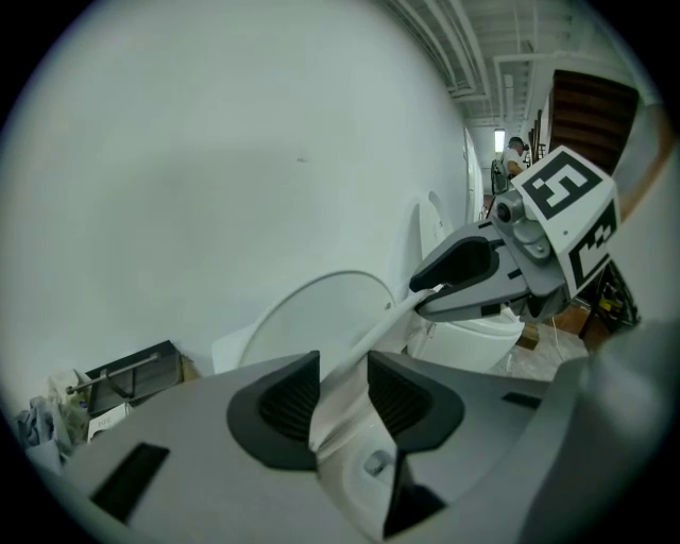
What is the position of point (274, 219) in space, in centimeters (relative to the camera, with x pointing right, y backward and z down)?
(-15.5, -35.9, -12.7)

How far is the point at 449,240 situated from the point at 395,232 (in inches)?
23.31

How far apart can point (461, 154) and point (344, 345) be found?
270.3cm

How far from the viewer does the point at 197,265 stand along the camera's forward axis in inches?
10.52

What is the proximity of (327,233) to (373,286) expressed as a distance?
25.1 cm

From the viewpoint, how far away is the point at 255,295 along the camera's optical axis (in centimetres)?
36.6

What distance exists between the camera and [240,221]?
0.309m

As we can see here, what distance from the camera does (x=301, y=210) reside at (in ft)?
1.308

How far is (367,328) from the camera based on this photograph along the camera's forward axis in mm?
290

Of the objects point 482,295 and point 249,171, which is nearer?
point 482,295

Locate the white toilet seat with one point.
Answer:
[373,324]

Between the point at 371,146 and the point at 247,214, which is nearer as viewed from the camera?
the point at 247,214

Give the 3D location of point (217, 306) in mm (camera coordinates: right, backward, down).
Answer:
(-277, -309, 79)

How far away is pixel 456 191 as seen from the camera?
145.5 centimetres

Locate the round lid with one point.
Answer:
[304,320]

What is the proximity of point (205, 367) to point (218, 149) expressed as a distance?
509 millimetres

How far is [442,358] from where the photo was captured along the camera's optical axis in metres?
0.739

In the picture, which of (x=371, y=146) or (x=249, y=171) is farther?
(x=371, y=146)

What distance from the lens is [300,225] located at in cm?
40.6
